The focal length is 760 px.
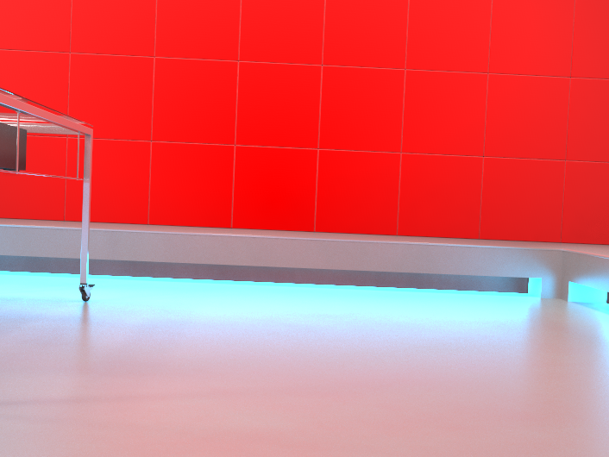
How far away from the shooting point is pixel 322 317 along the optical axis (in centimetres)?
287

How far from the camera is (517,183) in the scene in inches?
183

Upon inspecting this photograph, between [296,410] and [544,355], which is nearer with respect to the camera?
[296,410]

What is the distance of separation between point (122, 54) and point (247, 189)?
109 centimetres

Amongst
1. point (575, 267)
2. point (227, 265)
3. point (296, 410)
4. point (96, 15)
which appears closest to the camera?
point (296, 410)

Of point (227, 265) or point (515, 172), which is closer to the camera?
point (227, 265)

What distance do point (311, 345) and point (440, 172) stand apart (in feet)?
8.36

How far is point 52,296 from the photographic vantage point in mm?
3101

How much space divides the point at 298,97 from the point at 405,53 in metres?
0.70

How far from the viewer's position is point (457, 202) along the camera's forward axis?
4.64 meters

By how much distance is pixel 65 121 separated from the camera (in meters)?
2.56

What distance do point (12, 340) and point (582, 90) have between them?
3711mm

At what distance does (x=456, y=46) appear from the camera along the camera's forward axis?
15.1 feet

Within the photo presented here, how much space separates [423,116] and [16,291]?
2.57 m

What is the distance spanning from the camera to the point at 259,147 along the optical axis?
4579 millimetres

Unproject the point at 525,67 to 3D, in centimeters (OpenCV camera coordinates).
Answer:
(133, -97, 463)

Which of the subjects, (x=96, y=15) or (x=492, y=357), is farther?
(x=96, y=15)

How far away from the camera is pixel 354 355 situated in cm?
218

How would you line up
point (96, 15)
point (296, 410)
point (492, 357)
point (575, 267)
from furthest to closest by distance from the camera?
point (96, 15)
point (575, 267)
point (492, 357)
point (296, 410)

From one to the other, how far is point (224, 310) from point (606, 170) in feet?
9.31

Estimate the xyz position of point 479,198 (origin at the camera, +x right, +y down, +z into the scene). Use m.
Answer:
(1.06, -0.18, 4.64)

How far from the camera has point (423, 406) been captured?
166 cm

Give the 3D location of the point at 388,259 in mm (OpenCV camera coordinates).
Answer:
(420, 153, 3829)
